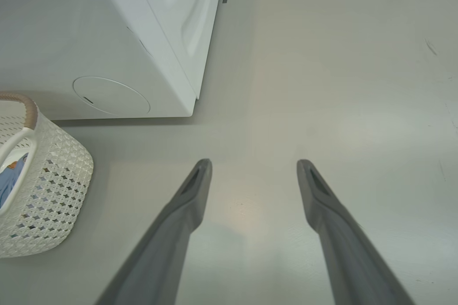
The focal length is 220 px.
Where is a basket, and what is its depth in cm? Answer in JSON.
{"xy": [24, 131], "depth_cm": 26.3}
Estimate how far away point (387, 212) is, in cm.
31.6
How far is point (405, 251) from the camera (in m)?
0.292
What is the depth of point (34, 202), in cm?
28.5
